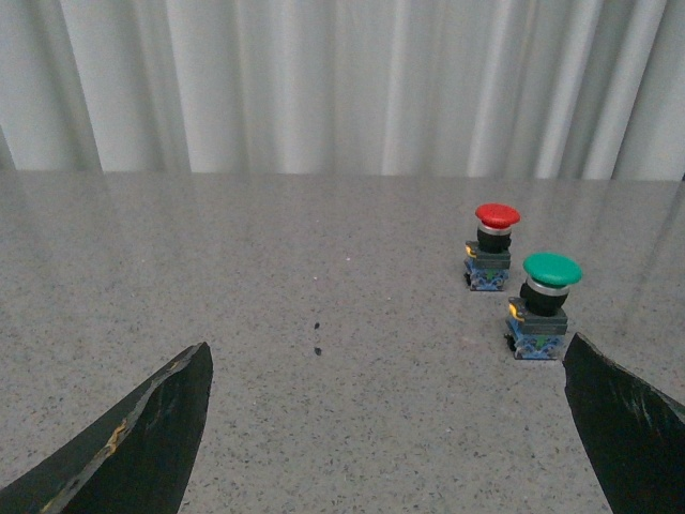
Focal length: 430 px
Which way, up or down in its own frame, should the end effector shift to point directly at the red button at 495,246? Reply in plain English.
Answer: In the end effector's frame, pointing straight at the red button at 495,246 requires the gripper to move down.
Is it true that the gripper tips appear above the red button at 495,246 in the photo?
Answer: No.
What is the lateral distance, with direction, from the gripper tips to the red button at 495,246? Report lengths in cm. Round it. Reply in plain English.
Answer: The left/right gap between the gripper fingers and the red button at 495,246 measures 13 cm to the right.
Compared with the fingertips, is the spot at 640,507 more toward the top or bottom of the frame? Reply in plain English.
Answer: The spot at 640,507 is closer to the bottom edge than the fingertips.
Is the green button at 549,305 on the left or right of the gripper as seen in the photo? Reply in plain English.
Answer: Horizontally, the green button at 549,305 is offset from the gripper to the right.
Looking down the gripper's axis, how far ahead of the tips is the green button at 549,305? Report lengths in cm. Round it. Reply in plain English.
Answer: In the gripper's forward direction, the gap from the tips to the green button at 549,305 measures 16 cm.
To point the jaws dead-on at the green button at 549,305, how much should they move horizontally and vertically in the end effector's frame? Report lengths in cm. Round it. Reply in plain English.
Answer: The alignment correction needed for the green button at 549,305 in the gripper's own frame is 14 cm to the right and 10 cm down.
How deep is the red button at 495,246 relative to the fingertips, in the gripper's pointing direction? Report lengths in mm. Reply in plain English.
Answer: Projected onto the approach axis, the distance from the fingertips to the red button at 495,246 comes to 256 mm.
